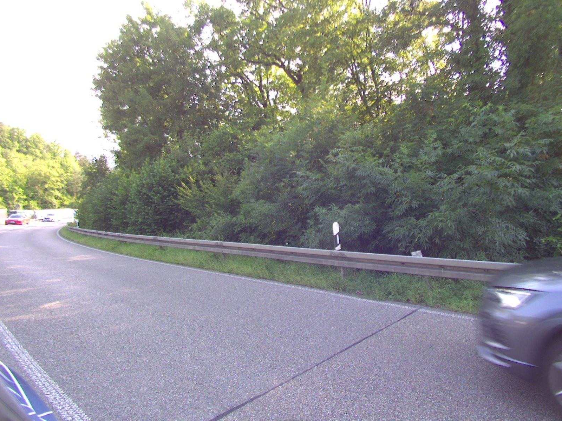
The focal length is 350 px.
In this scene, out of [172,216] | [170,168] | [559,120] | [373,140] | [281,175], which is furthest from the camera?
[170,168]

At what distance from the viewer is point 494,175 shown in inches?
226

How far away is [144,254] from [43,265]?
307cm

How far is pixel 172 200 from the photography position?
1540 centimetres

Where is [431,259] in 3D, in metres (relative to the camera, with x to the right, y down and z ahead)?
(2.92, 0.93, 6.70)

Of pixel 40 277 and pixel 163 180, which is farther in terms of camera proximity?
pixel 163 180

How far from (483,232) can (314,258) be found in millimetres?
3275

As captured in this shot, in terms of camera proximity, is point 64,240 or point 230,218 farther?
point 64,240

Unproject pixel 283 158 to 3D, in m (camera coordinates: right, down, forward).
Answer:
(0.11, -1.60, 11.14)

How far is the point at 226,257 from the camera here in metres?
9.77

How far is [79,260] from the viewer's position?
12.2 metres

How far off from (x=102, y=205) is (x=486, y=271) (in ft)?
74.2

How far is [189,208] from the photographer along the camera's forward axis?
15659 mm

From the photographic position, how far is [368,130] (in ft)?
32.8

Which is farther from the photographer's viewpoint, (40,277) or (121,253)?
(121,253)

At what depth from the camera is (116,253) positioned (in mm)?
14995

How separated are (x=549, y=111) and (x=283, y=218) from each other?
22.5 feet

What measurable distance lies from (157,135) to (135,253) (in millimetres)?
15868

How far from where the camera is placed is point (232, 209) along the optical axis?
47.8 feet

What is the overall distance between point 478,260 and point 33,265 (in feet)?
40.2

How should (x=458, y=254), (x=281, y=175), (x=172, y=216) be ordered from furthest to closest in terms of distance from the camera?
(x=172, y=216) > (x=281, y=175) > (x=458, y=254)

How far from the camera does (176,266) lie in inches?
409

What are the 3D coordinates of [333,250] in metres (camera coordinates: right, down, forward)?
(1.24, 0.92, 8.24)
